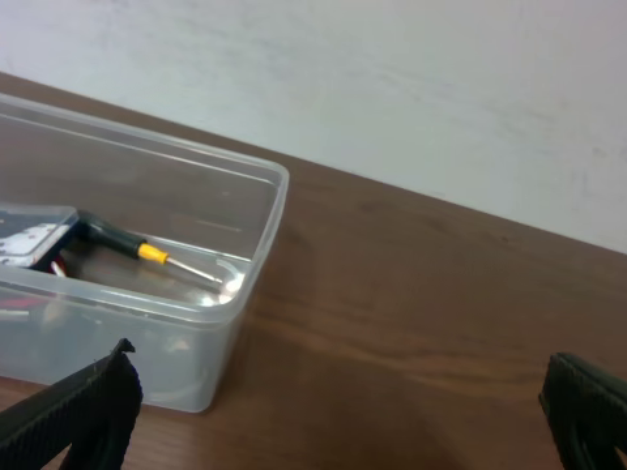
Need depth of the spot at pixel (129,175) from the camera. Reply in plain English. The depth of the spot at pixel (129,175) is 14.1 in.
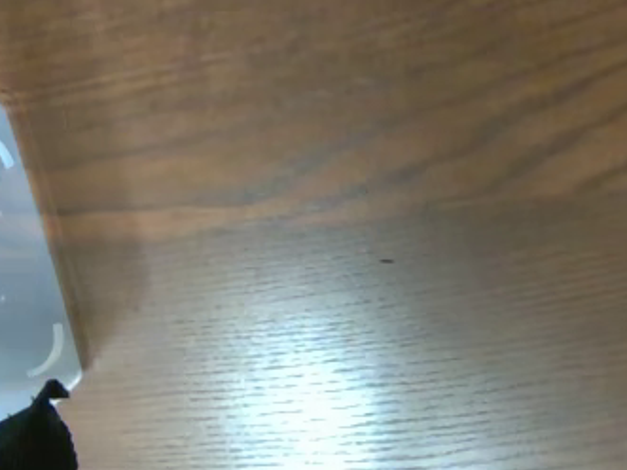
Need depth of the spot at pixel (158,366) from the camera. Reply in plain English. The depth of the spot at pixel (158,366) is 13.8 in.
